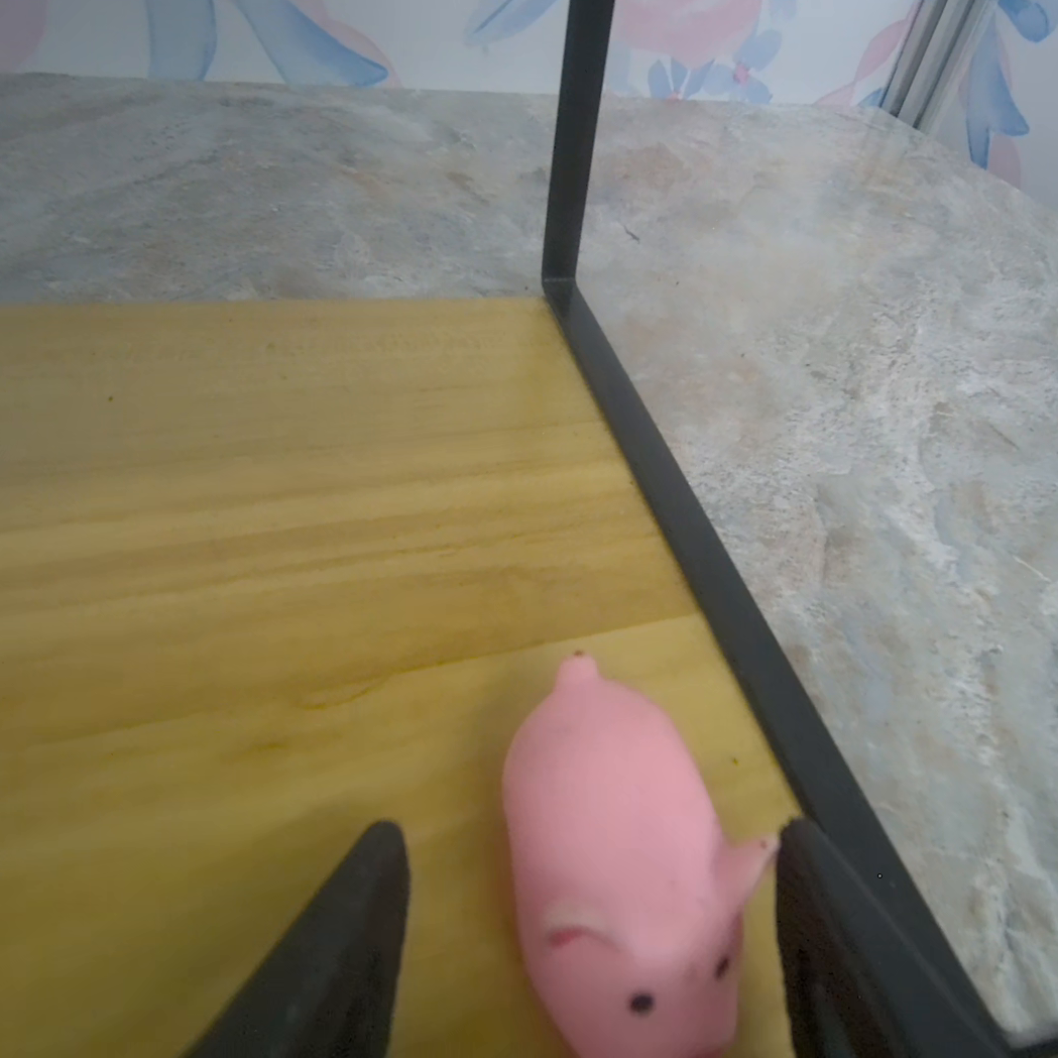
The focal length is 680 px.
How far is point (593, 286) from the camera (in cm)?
25.9
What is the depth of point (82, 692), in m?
0.114
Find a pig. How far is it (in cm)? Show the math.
Pixel: (623, 895)
Edges: (509, 855), (774, 855)
Apparent size = 774 - 509 = 265 px
Real size ~ 3.5 cm
Depth = focal length * real size / apparent size = 680 * 3.5 / 265 = 9.0 cm
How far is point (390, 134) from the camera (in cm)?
31.9
